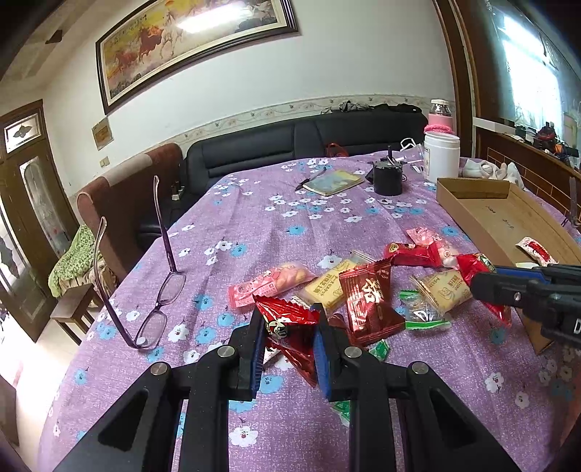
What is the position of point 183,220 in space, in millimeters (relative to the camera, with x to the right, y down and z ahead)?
(-219, -64, 433)

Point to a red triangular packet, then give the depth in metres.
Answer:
(290, 338), 0.098 metres

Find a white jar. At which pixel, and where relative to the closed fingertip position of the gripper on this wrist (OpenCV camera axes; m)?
[441,156], offset (0.314, -0.226, 0.215)

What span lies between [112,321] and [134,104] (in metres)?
2.140

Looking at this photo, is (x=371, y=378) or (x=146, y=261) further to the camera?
(x=146, y=261)

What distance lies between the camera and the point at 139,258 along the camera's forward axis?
1.176 metres

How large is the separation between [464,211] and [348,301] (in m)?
0.213

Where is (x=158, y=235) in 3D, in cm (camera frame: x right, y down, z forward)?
(-73.4, -8.5, 111.6)

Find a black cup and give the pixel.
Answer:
(387, 180)

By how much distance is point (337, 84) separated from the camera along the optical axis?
126.2 cm

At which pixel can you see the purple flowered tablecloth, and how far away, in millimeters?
(254,225), 363 millimeters

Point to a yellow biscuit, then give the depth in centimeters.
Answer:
(326, 291), 21.0 centimeters

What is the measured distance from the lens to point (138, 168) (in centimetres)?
113.6

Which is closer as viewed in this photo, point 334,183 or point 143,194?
point 334,183

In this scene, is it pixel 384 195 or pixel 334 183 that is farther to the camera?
pixel 334 183

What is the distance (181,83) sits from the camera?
1.273 metres

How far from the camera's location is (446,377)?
0.389 ft

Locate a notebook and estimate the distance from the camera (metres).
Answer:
[334,182], 0.449 metres

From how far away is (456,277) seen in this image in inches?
6.74

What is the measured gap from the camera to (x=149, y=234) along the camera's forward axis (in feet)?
3.703

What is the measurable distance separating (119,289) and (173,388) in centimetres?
30.5

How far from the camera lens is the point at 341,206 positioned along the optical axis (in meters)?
0.372

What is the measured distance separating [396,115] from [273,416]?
1.657 m
